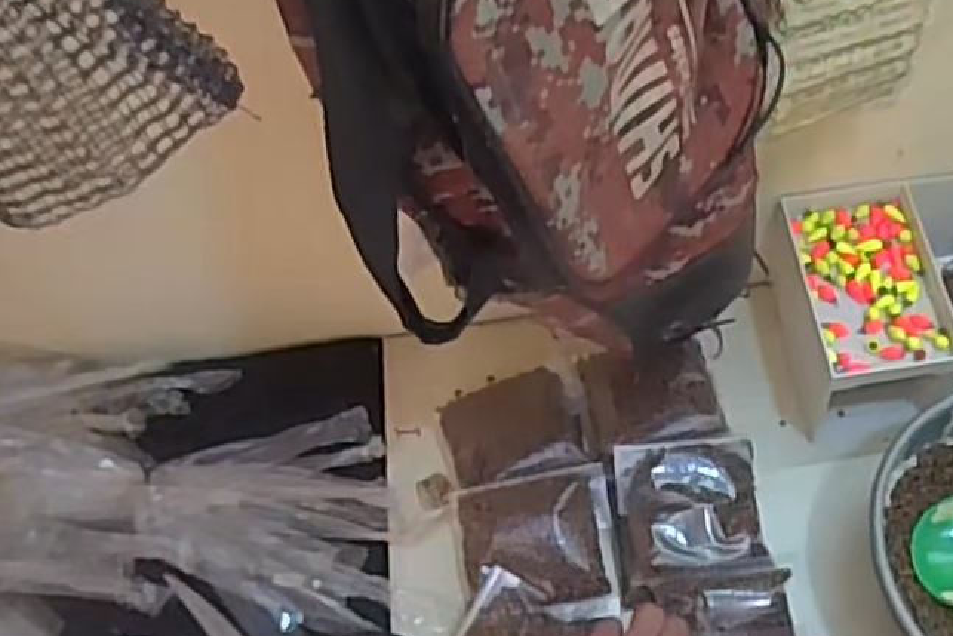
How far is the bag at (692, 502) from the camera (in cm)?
65.7
